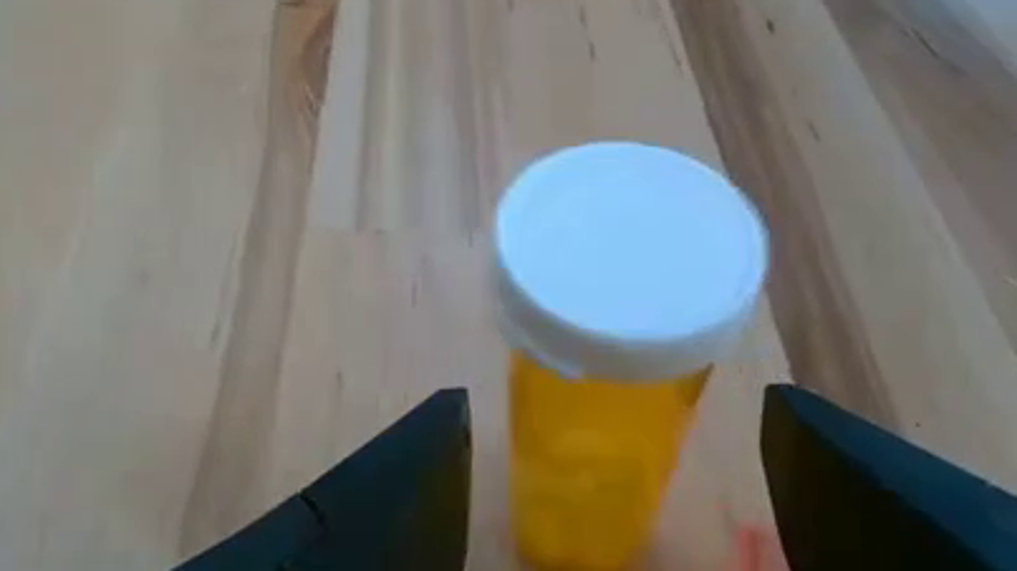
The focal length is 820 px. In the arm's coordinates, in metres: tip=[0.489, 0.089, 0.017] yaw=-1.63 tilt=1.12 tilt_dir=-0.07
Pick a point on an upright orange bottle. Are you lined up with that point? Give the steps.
Upright orange bottle: pixel (611, 352)
Going straight down, the gripper lands at: (633, 417)
Offset right in the picture ≈ -0.007 m
Offset up in the picture ≈ -0.016 m, after correcting for the viewing angle (in raw pixels, the point is above the landing spot)
Picture right, in the arm's axes = (cos(yaw), sin(yaw)) = (cos(-1.63), sin(-1.63)) = (-0.059, -0.998)
Picture up, in the arm's axes = (-sin(yaw), cos(yaw)) = (0.998, -0.059)
Move = offset right * picture right + offset up * picture up = -0.007 * (-0.059, -0.998) + (-0.016) * (0.998, -0.059) = (-0.016, 0.008) m
Goal = tip + move = (0.489, 0.089) + (-0.016, 0.008) = (0.473, 0.097) m
Length of the move = sqrt((-0.016)^2 + 0.008^2) = 0.018 m
Lined up (within 0.02 m)? 0.018 < 0.02, so yes
